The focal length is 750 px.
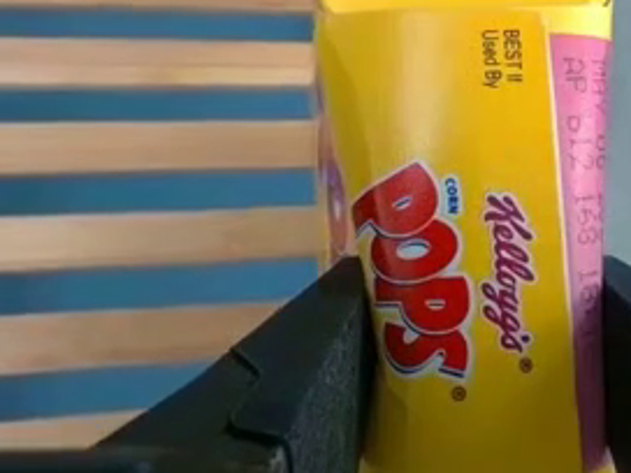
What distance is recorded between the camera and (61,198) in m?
0.234

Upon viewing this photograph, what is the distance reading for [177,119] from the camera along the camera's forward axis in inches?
9.38

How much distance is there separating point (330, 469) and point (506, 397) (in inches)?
0.96

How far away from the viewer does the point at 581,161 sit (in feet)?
0.294

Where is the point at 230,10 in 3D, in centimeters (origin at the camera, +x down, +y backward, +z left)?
(-7.2, -24.0, 2.6)

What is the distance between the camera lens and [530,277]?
0.090 metres

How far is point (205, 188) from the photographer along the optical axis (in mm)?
237

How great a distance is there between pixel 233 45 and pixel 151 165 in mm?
45

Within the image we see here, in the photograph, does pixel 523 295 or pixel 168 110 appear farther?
pixel 168 110

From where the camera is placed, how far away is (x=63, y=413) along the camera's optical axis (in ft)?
0.715

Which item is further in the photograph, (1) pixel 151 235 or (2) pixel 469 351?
(1) pixel 151 235

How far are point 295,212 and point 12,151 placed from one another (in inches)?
3.16

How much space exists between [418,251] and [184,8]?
0.173 metres

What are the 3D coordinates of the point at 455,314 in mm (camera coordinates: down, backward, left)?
(9, -91, -17)

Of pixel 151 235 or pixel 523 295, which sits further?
pixel 151 235

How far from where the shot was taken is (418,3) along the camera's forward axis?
90 millimetres

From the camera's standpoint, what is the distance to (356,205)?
0.095m

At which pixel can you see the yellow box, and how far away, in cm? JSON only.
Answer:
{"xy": [462, 175], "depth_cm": 9.0}
